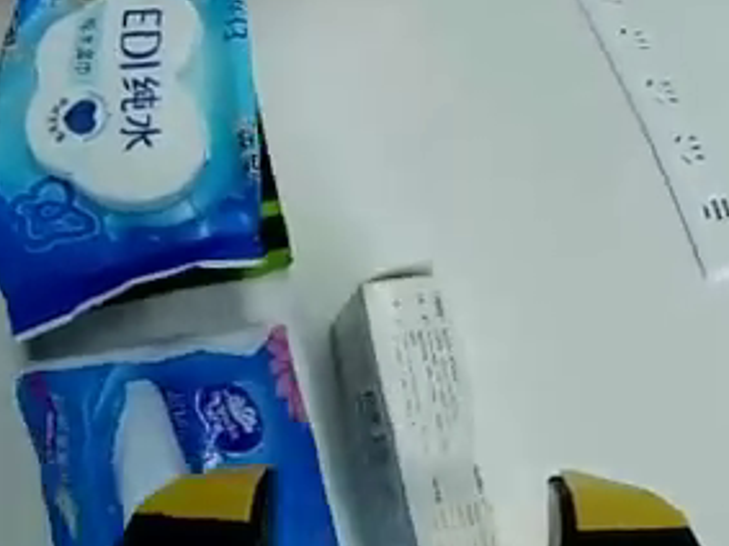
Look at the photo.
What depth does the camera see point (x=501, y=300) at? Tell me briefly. Point (x=501, y=300) sits about 24.0 centimetres away.
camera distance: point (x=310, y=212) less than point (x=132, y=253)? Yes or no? No.
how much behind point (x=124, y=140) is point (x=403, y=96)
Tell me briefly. Depth difference is 7.8 centimetres.
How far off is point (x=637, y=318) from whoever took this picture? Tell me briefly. Roughly 25.1 centimetres from the viewpoint.
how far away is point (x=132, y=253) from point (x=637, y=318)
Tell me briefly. About 23.1 centimetres, straight-line.
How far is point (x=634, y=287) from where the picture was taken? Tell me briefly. It's 25.6 centimetres away.
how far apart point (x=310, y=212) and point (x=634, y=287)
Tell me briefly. 16.7 centimetres
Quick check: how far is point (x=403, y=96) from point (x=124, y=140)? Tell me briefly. That's roughly 14.0 centimetres.
